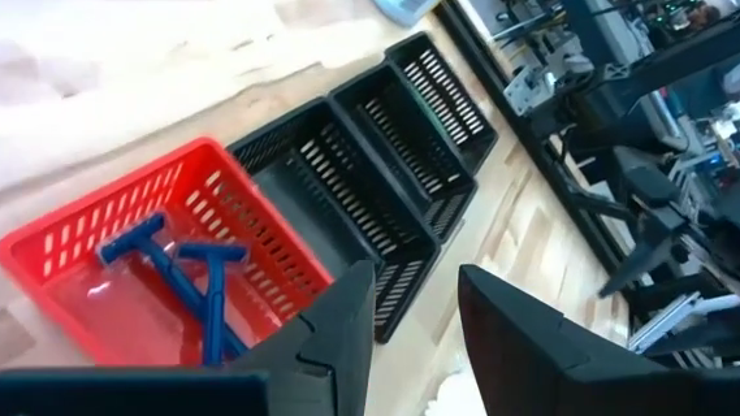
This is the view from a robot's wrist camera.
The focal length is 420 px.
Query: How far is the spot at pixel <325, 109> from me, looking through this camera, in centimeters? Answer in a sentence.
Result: The spot at pixel <325, 109> lies at roughly 33cm from the camera.
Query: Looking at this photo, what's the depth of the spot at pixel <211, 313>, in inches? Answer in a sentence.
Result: The camera is separated from the spot at pixel <211, 313> by 9in.
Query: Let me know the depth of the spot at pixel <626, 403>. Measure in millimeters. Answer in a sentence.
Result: The z-distance from the camera to the spot at pixel <626, 403> is 44mm.
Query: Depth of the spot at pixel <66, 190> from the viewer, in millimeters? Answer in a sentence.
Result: Along the camera's viewing axis, the spot at pixel <66, 190> is 233mm out.
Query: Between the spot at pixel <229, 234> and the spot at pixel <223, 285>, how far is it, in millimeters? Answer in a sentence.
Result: A straight line from the spot at pixel <223, 285> to the spot at pixel <229, 234> would be 37mm long.
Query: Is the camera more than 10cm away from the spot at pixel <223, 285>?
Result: yes
